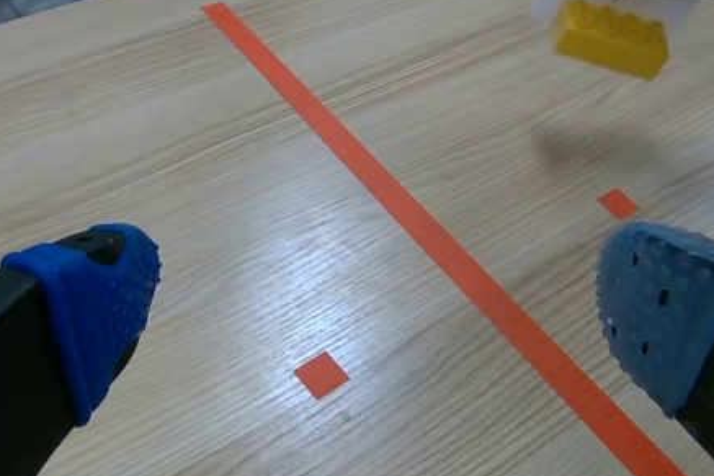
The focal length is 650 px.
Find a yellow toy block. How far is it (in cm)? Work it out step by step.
Pixel: (606, 36)
Endpoints: (554, 20), (667, 55)
Apparent size = √((667 - 554)² + (55 - 20)²) = 118 px
Real size ≈ 6.8 cm
Depth = focal length × real size / apparent size = 650 × 6.8 / 118 = 37.5 cm
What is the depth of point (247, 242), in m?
0.368
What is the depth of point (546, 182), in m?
0.405
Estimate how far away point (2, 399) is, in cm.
8.2
